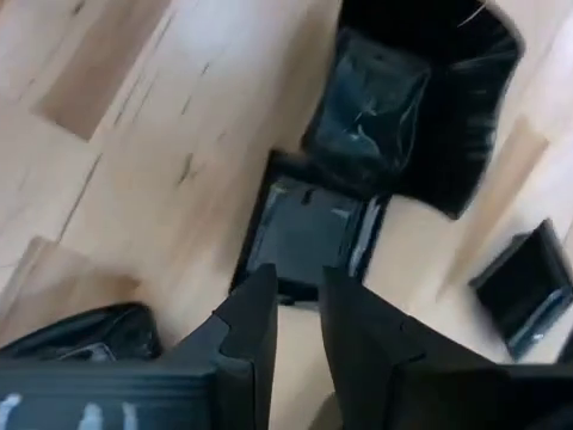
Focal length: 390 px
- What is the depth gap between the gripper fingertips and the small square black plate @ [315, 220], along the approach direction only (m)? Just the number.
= 0.069
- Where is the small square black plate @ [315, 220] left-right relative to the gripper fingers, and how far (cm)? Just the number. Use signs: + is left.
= -1.1
